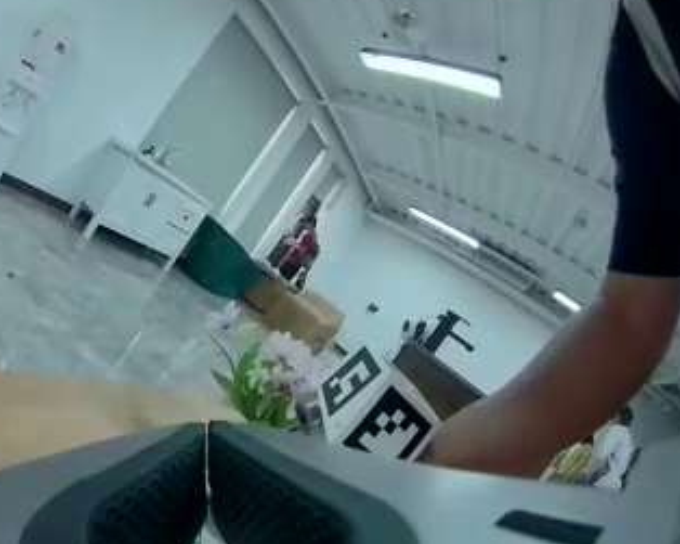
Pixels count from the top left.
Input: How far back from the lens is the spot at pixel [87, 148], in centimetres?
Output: Around 199.1 centimetres
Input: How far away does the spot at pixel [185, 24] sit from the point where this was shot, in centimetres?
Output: Around 219.8 centimetres
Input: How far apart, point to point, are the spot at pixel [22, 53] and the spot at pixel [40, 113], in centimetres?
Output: Around 53.2 centimetres
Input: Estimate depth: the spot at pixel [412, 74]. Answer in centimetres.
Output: Around 253.2 centimetres
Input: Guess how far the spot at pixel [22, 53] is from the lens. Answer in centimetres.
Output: Around 112.5 centimetres
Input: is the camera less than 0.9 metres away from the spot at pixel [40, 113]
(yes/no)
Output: No
